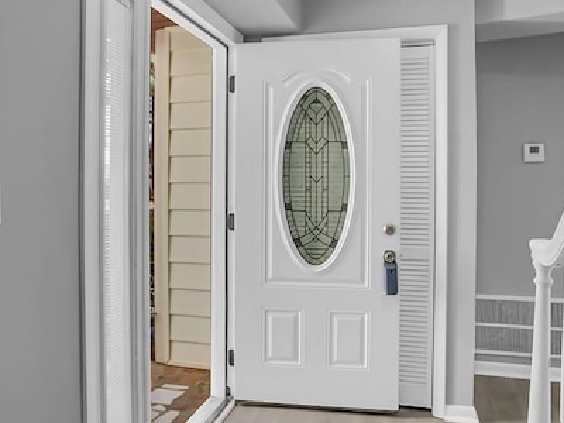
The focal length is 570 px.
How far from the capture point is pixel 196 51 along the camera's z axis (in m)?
3.64

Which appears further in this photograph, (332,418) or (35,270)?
(332,418)

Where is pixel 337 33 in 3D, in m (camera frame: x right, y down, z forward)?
(0.30, -0.98, 3.06)

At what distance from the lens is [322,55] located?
2952 millimetres

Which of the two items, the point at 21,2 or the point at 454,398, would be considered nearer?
the point at 21,2

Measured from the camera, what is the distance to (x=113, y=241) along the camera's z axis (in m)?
1.92

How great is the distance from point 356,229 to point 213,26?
4.14 ft

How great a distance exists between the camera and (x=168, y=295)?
12.6 feet

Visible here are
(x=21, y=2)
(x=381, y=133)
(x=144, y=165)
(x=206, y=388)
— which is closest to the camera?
(x=21, y=2)

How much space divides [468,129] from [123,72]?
71.8 inches

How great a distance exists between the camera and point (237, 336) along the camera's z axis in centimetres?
312

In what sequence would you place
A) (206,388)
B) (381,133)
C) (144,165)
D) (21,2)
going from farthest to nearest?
(206,388), (381,133), (144,165), (21,2)

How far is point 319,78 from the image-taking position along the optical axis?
297 centimetres

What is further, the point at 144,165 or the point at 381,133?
the point at 381,133

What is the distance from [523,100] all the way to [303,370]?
2171mm

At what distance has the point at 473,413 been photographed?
9.79ft

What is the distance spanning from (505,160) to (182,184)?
210 centimetres

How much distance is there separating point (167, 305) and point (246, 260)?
1.02 m

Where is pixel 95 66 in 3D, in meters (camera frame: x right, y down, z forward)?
(-0.56, -0.43, 1.68)

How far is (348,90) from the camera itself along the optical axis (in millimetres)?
2952

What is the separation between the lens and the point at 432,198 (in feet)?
9.98

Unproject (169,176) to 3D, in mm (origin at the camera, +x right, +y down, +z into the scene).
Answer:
(-745, -231, 3772)

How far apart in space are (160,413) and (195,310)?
81cm
